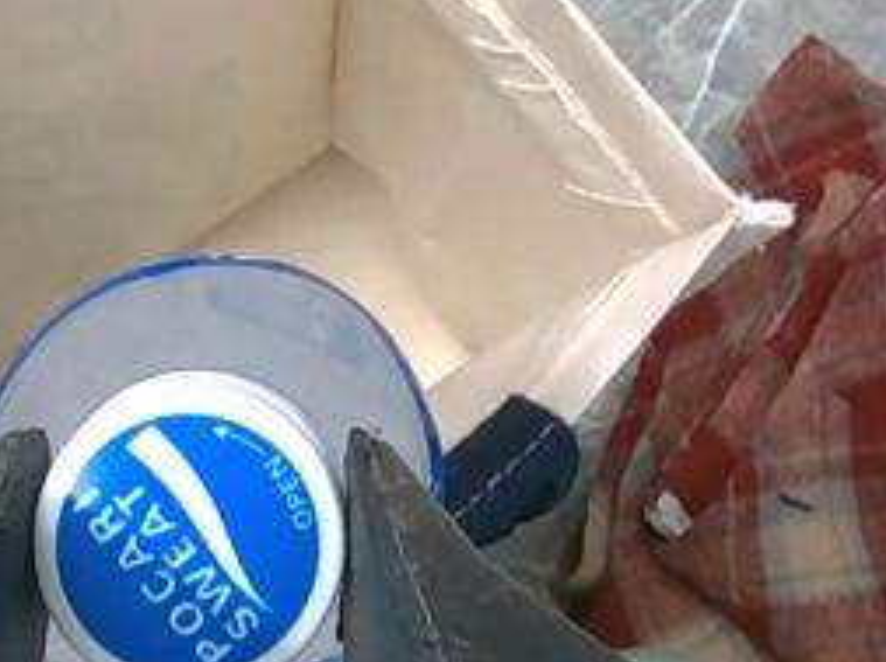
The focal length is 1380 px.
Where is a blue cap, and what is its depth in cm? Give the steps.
Location: (190, 509)
Edge pixels: (42, 586), (336, 494)
Size in the image = √((336 − 42)² + (586 − 494)²) = 308 px
Actual size ≈ 2.9 cm
Distance = focal length × actual size / size in the image = 1380 × 2.9 / 308 = 13.0 cm
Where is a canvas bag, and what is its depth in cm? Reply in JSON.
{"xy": [141, 36], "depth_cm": 38.9}
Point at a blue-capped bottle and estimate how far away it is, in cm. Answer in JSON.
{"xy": [197, 390], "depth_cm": 13.3}
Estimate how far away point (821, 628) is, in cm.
48.8
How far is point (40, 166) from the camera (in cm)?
44.1
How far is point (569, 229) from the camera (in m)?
0.375
